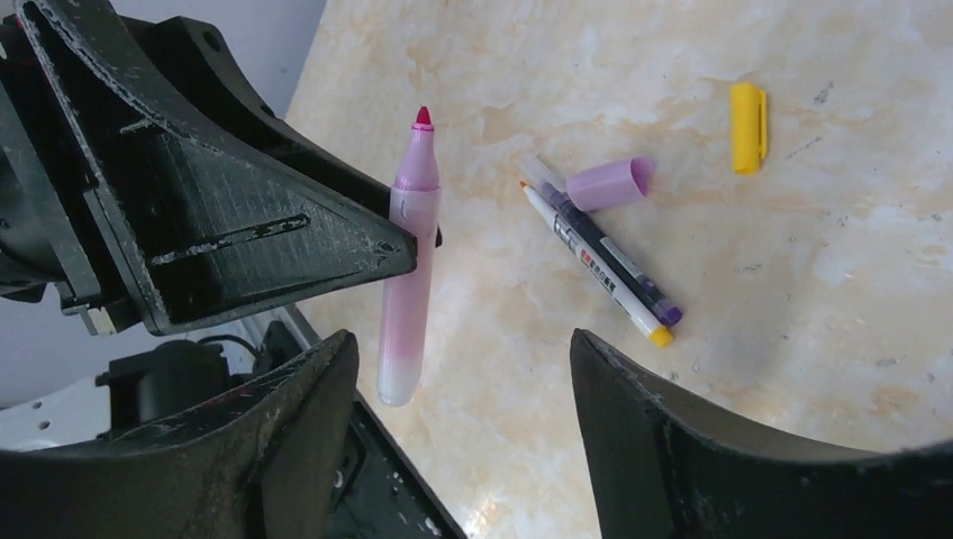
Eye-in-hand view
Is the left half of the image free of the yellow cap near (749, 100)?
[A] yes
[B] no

A

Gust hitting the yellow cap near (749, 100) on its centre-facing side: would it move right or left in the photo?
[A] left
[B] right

B

